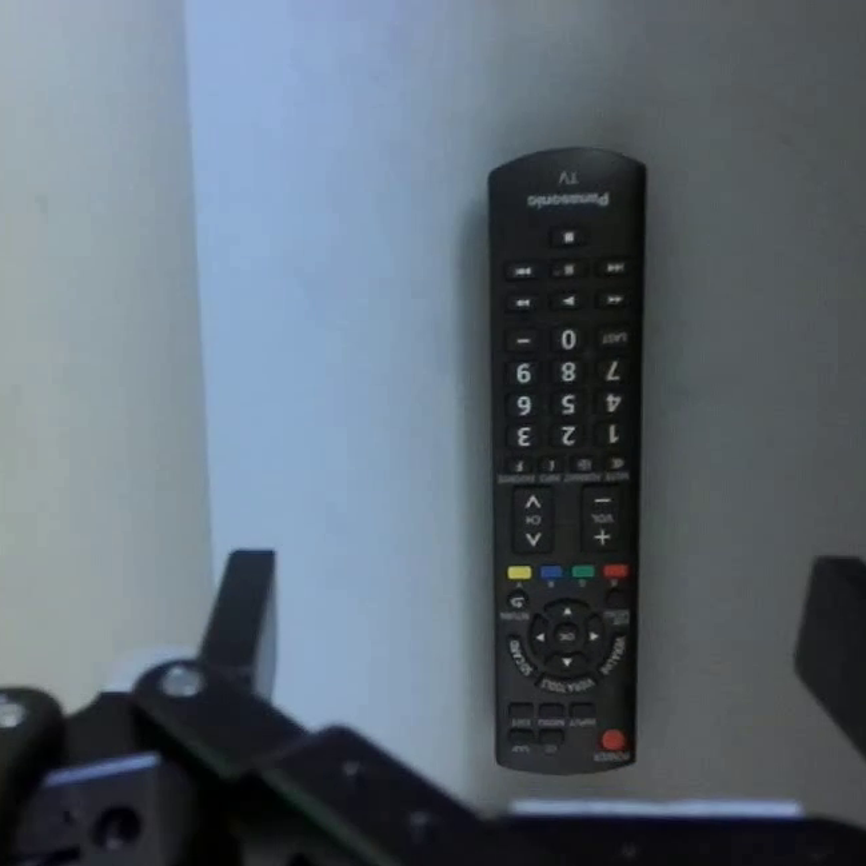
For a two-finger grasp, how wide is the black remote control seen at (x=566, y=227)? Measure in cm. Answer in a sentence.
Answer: I'd estimate 4.8cm.
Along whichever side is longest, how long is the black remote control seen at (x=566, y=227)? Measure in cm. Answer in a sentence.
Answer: I make the black remote control seen at (x=566, y=227) about 21.7cm.
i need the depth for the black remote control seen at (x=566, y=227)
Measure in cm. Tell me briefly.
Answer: About 31.3cm from the camera.
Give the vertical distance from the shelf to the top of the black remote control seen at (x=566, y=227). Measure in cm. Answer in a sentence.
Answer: Its top is 1.8cm up.
